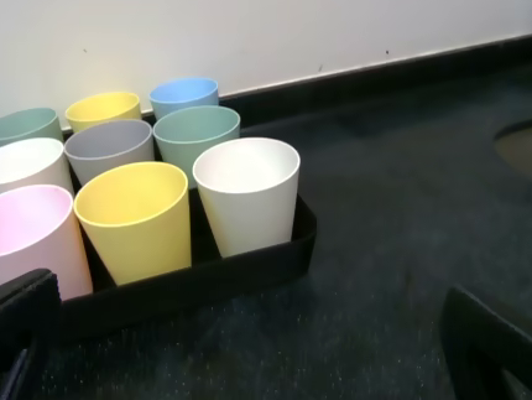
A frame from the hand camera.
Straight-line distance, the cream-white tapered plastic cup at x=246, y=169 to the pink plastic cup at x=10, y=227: 17.4 cm.
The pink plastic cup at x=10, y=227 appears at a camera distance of 28.1 cm.
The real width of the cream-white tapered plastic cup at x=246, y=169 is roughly 6.4 cm.
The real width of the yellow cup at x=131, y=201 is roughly 6.3 cm.
